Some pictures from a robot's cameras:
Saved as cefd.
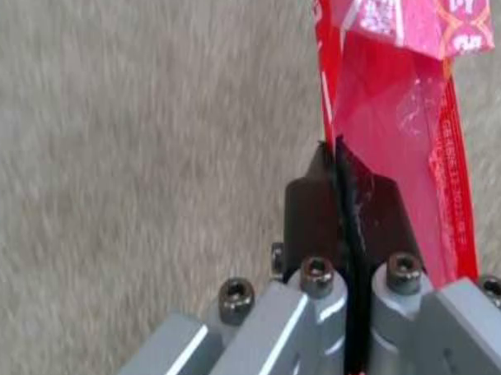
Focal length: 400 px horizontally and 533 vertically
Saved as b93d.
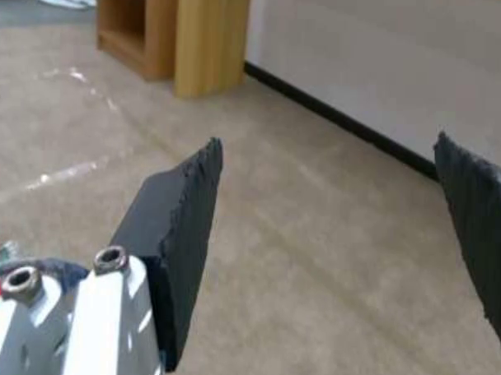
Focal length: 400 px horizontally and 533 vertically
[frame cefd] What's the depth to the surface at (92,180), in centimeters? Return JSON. {"value_cm": 20.1}
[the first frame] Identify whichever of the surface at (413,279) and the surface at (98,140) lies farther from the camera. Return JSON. {"value": "surface at (98,140)"}
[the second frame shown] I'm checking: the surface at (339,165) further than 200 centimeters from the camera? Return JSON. {"value": false}
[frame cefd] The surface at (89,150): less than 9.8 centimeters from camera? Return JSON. {"value": false}
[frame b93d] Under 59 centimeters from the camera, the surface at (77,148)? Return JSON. {"value": false}
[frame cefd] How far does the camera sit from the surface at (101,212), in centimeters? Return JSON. {"value_cm": 19.9}
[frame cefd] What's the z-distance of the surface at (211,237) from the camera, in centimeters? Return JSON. {"value_cm": 20.7}
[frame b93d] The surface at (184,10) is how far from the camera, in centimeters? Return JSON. {"value_cm": 163.2}
